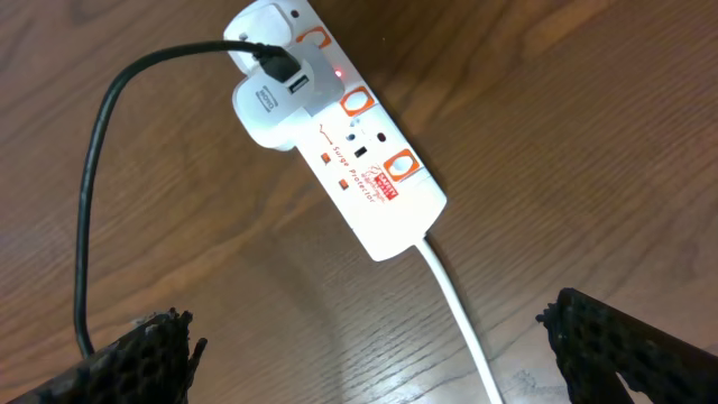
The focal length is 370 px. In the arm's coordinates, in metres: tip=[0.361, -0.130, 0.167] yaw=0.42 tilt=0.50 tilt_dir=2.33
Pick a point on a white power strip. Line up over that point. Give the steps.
White power strip: at (320, 113)
Where the gripper would land: (399, 256)
Offset right in the picture ≈ -0.047 m
Offset up in the picture ≈ 0.094 m
Picture right, in the arm's axes = (cos(yaw), sin(yaw)) = (cos(0.42), sin(0.42)) = (0.913, 0.408)
Picture up, in the arm's axes = (-sin(yaw), cos(yaw)) = (-0.408, 0.913)
Move = offset right · picture right + offset up · picture up = -0.047 · (0.913, 0.408) + 0.094 · (-0.408, 0.913) = (-0.081, 0.067) m
New position = tip + move = (0.361, -0.130) + (-0.081, 0.067) = (0.280, -0.063) m
Length of the move = √((-0.081)² + 0.067²) = 0.105 m
Lined up before the move (within 0.02 m)? 0.105 ≥ 0.02, so no
